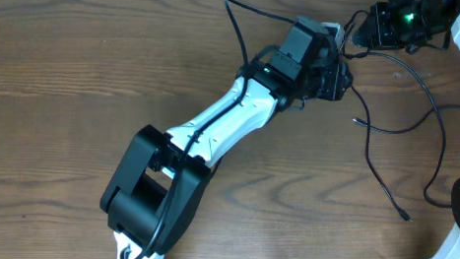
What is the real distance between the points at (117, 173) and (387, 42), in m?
0.43
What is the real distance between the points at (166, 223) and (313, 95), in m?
0.40
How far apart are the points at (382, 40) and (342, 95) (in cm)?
13.9
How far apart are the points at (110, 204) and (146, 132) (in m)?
0.09
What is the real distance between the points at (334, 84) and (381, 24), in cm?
13.0
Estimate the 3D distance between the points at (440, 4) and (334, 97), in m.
0.25
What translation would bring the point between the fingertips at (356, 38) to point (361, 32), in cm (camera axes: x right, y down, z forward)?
0.3, -0.6, -2.2
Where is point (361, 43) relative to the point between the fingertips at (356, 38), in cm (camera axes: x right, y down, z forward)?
0.4, 1.2, -2.2
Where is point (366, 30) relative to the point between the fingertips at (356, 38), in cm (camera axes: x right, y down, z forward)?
1.1, -1.0, -2.7
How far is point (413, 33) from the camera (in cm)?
65.0
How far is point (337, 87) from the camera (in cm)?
74.9
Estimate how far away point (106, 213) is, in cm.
51.9
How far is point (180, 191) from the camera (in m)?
0.47
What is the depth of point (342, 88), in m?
0.77
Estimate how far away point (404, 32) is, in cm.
65.8
